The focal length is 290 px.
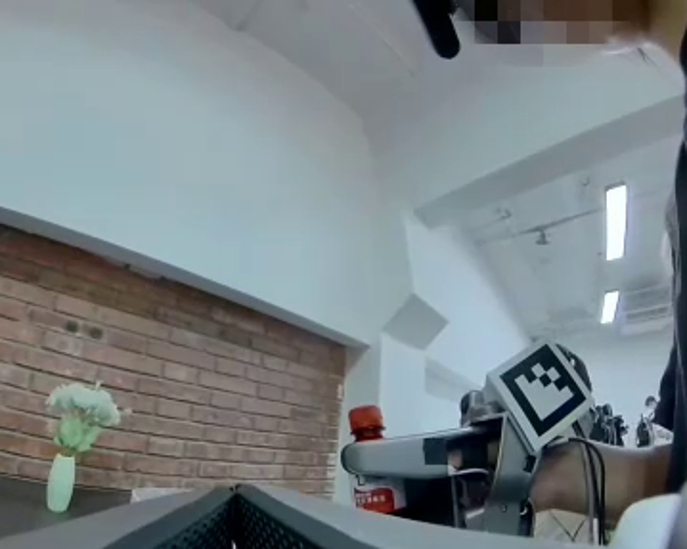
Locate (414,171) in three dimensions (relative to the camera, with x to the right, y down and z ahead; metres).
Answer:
(0.420, -0.594, 1.756)

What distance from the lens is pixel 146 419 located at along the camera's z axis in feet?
2.054

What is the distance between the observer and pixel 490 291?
134.75 inches

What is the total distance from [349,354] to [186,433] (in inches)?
33.88

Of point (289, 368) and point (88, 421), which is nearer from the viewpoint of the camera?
point (88, 421)

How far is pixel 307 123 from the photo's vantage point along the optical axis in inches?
62.60

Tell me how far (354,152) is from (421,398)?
1.492 metres

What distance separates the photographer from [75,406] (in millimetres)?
378

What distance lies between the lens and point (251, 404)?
3.039 feet

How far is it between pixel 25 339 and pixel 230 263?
0.667m

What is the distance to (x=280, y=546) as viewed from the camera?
0.061m

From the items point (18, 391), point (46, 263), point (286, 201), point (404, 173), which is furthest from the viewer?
point (404, 173)

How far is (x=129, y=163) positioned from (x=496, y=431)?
1037mm

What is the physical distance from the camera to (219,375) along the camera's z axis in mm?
865

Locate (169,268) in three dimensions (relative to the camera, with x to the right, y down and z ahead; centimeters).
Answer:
(-50.1, -3.5, 75.0)

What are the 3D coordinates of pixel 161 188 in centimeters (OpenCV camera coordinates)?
(-54.4, -30.0, 79.0)

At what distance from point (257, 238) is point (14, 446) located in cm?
101.6

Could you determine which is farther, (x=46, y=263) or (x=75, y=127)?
(x=75, y=127)

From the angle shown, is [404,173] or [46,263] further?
[404,173]

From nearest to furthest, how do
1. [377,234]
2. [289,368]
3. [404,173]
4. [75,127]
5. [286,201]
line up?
1. [75,127]
2. [289,368]
3. [286,201]
4. [377,234]
5. [404,173]

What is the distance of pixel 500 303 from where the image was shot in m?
3.702

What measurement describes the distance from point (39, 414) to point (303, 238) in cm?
111.7

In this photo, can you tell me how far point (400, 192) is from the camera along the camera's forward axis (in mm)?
1763
